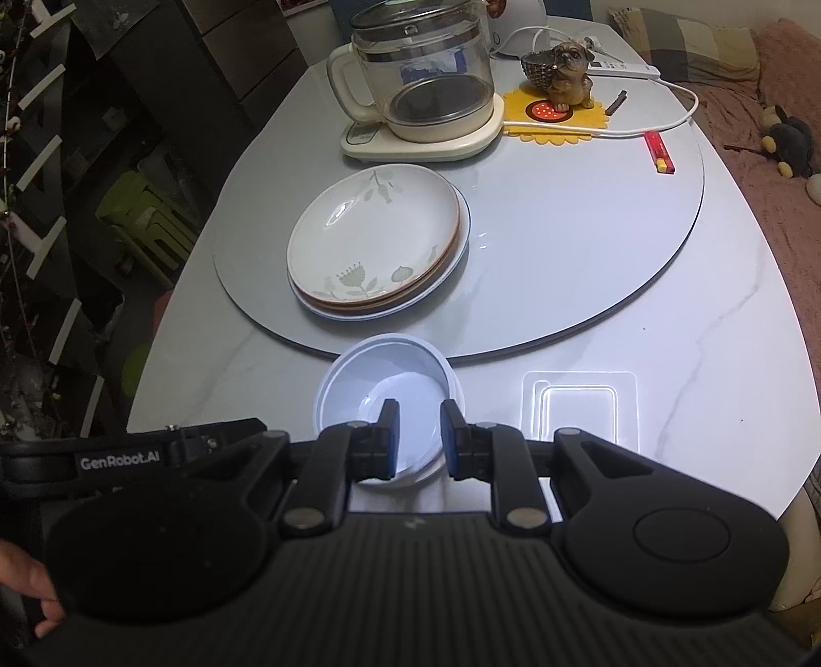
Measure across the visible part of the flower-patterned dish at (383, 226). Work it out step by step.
Real span ≈ 18.2 cm
Edges: (289, 273), (455, 196)
Apparent span = √((455 − 289)² + (273 − 196)²) = 183 px
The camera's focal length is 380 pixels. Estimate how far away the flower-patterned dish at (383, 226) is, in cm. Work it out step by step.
Distance from the camera = focal length × real span / apparent span = 380 × 18.2 / 183 = 37.8 cm
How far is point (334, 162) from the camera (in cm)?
54.4
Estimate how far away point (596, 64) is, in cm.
50.5
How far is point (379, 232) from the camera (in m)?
0.40
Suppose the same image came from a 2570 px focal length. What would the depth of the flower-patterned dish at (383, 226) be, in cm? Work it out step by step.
Distance from the camera = focal length × real span / apparent span = 2570 × 18.2 / 183 = 255.6 cm
